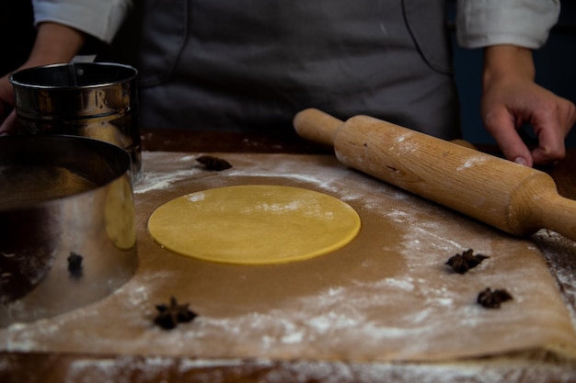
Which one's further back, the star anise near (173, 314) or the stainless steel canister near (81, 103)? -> the stainless steel canister
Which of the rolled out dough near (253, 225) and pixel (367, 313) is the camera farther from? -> the rolled out dough near (253, 225)
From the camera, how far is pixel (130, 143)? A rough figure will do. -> approx. 91 centimetres
